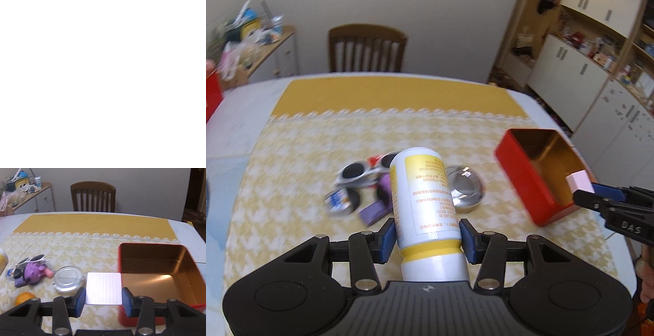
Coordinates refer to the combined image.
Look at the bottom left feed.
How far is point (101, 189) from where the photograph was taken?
1062mm

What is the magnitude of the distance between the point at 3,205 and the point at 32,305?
2.814 ft

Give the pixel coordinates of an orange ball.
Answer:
(24,298)

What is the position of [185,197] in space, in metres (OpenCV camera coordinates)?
(0.764, -0.508, 1.089)

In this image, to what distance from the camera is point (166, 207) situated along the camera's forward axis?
1181mm

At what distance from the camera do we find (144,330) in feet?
0.183

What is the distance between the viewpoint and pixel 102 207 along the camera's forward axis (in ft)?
3.844

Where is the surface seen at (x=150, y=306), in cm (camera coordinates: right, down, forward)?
(2.9, 3.4, 8.0)

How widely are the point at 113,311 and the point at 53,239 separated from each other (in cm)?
32.2

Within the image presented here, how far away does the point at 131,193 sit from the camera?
3.787ft

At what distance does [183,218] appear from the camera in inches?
86.07

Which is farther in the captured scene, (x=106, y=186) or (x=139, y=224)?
(x=106, y=186)

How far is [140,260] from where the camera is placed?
36.0cm

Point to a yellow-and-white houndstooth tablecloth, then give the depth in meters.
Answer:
[73, 249], 0.423 meters

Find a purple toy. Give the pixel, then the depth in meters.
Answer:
(33, 272), 0.298 meters

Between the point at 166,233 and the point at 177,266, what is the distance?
17.8cm

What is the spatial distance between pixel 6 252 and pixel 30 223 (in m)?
0.207

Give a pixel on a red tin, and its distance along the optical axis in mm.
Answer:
(162, 278), 330 mm

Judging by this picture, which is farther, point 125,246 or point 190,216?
point 190,216

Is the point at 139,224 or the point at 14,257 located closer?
the point at 14,257

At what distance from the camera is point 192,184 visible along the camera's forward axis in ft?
7.257
